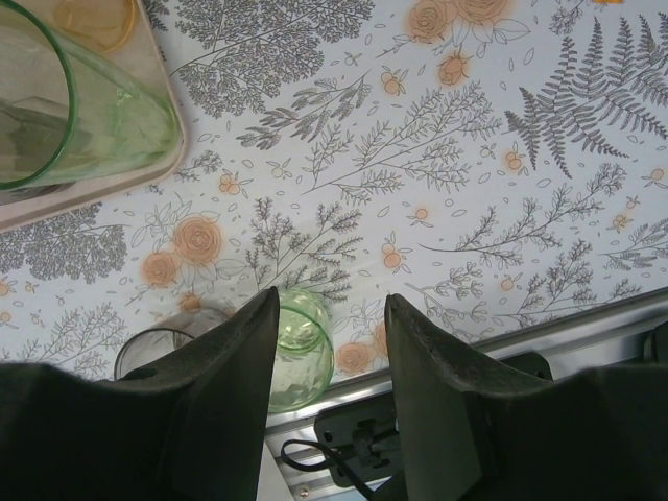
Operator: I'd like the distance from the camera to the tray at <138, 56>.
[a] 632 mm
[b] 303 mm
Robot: b
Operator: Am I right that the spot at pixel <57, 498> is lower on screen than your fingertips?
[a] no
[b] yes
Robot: b
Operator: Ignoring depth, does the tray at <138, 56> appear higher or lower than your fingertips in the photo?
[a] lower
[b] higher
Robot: b
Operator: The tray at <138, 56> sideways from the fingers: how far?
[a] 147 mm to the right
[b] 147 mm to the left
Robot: b
